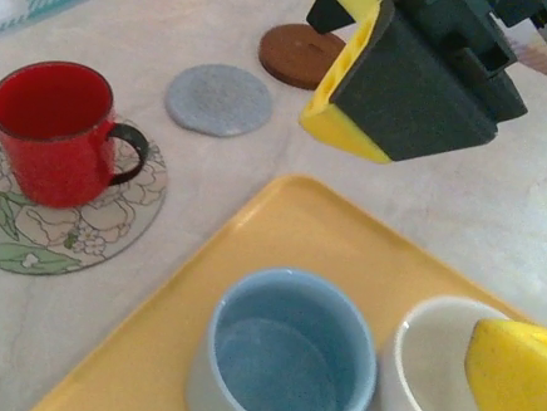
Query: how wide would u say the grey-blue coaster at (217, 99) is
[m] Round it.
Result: ~0.11 m
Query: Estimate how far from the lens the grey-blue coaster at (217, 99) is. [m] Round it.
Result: ~0.50 m
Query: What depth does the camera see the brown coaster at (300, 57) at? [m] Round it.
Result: ~0.56 m
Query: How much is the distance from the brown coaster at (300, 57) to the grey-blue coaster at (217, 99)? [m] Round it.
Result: ~0.12 m
